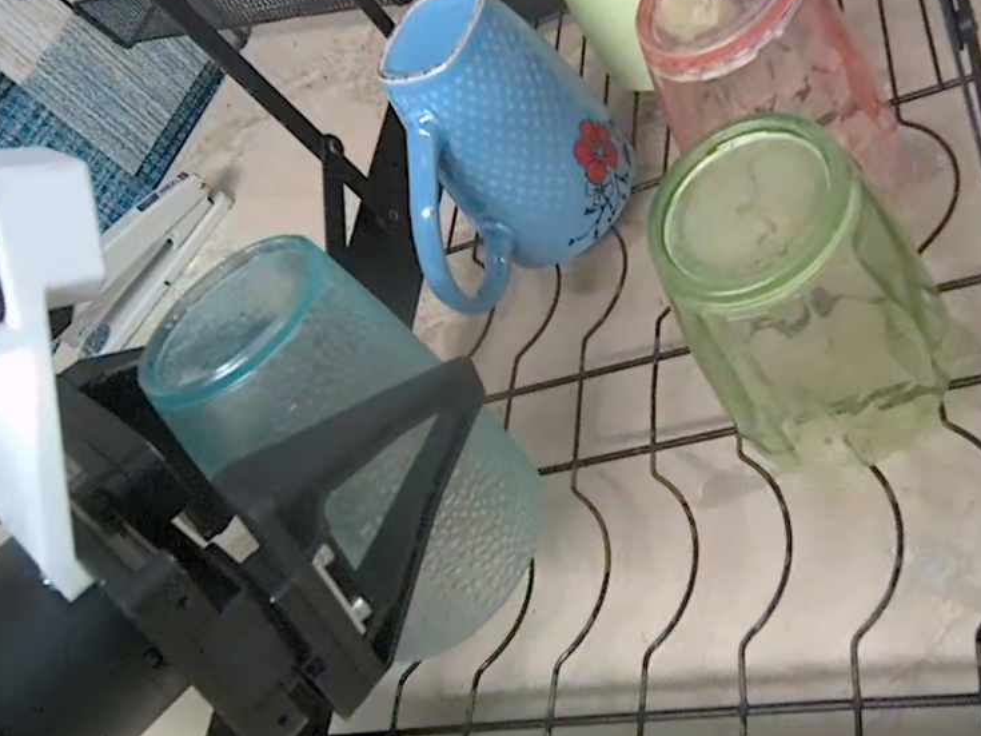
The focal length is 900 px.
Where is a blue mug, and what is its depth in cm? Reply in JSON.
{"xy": [521, 147], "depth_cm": 37.7}
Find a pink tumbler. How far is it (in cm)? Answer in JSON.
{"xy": [753, 47], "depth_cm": 30.6}
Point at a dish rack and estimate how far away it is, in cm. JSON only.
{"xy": [753, 620], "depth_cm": 31.5}
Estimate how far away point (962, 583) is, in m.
0.29
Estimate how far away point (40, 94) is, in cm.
74.4
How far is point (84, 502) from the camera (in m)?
0.22
